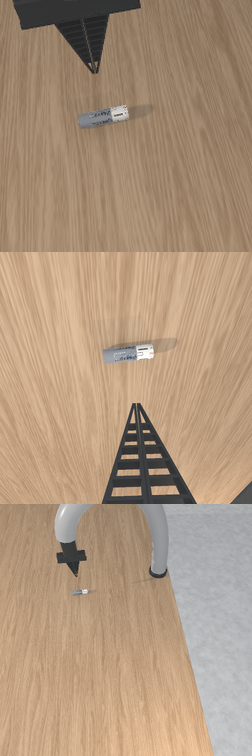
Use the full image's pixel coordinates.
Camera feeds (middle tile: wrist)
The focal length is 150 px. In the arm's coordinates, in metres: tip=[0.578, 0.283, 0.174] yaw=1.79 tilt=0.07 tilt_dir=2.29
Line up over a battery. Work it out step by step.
Battery: at (128, 354)
Spot straight below the gripper: (126, 359)
Gap right in the image ≈ 0.002 m
Gap up in the image ≈ 0.009 m
Image right, in the arm's axes = (cos(yaw), sin(yaw)) = (cos(1.79), sin(1.79)) = (-0.217, 0.976)
Image up, in the arm's axes = (-sin(yaw), cos(yaw)) = (-0.976, -0.217)
Move = gap right · image right + gap up · image up = 0.002 · (-0.217, 0.976) + 0.009 · (-0.976, -0.217) = (-0.009, 0.000) m
New position = tip + move = (0.578, 0.283) + (-0.009, 0.000) = (0.569, 0.283) m
Distance to move = √((-0.009)² + 0.000²) = 0.009 m
Lined up to begin with (within 0.02 m)? 0.009 < 0.02, so yes
